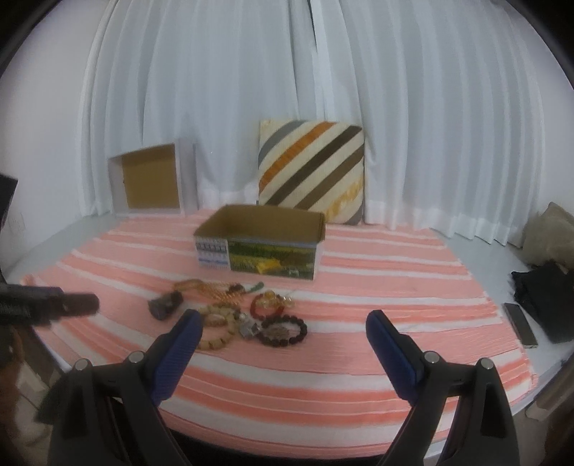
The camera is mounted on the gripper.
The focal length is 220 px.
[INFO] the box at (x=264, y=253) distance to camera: 0.45 meters
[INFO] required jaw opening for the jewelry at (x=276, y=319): 0.07 meters
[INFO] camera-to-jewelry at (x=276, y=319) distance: 0.35 meters
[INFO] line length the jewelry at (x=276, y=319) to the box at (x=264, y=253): 0.15 meters
